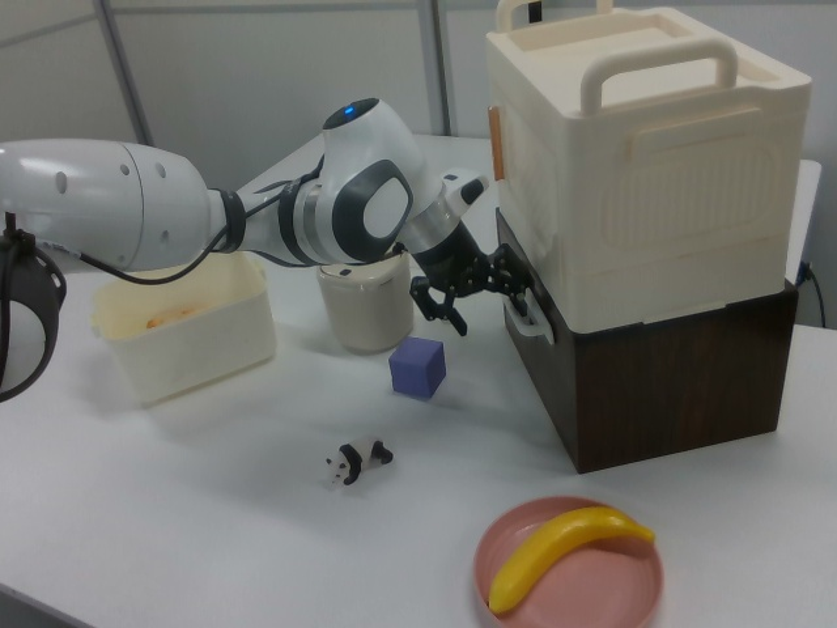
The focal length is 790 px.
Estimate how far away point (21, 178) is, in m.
0.58
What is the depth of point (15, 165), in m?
0.58
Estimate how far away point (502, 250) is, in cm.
96.7
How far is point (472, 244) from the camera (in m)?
0.96
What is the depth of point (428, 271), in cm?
95.7
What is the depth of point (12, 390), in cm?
55.0
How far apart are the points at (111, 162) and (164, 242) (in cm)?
7.4
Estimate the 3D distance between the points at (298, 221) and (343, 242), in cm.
6.1
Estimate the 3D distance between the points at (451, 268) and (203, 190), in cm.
35.0
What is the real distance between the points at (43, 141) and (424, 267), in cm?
45.8
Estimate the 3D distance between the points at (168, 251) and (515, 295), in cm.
47.0
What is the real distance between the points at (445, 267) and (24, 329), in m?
0.51
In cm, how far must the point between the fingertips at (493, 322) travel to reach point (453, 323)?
5.4
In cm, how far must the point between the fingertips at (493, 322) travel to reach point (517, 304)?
5.5
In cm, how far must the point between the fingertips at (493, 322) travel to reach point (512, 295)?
6.7
